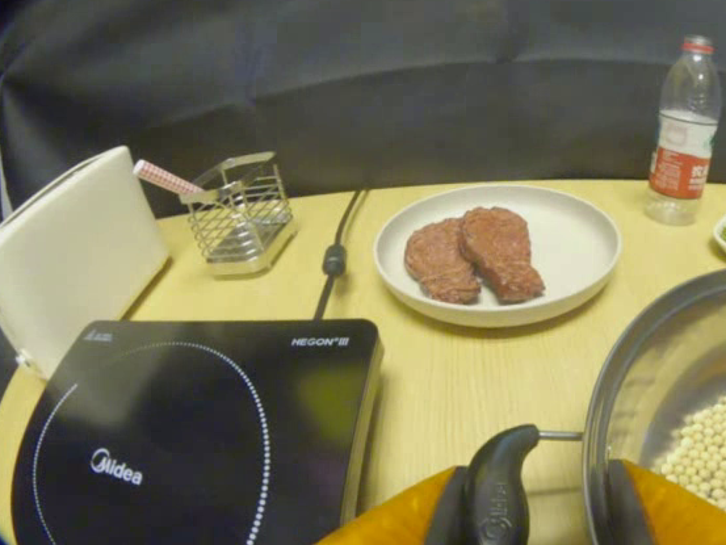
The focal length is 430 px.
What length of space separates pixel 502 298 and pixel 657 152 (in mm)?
249

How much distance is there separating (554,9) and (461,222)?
327mm

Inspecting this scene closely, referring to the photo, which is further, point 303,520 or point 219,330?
point 219,330

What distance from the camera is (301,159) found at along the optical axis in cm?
56.6

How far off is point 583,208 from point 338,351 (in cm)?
28.0

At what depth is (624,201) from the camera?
412 millimetres

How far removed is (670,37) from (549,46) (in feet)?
0.52

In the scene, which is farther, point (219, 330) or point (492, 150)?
point (492, 150)

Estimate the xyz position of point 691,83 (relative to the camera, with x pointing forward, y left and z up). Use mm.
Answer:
(272, -286, 220)

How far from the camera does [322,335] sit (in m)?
0.24

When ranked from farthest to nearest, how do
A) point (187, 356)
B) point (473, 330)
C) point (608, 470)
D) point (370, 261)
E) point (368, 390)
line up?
point (370, 261)
point (473, 330)
point (187, 356)
point (368, 390)
point (608, 470)

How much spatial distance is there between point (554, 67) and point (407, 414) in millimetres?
465

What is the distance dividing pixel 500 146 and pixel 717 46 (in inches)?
13.35

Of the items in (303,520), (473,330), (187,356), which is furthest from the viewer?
(473,330)

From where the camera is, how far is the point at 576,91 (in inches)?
16.85

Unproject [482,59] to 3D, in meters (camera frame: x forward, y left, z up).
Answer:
(0.440, -0.119, 0.297)

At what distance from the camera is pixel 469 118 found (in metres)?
0.49

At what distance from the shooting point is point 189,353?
255mm

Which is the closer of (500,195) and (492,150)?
(500,195)

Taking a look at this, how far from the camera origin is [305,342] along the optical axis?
0.794ft

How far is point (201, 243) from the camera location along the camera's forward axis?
446 millimetres

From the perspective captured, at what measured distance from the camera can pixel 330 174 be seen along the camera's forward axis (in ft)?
1.88

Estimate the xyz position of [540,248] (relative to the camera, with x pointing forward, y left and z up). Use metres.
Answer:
(0.354, -0.159, 0.026)
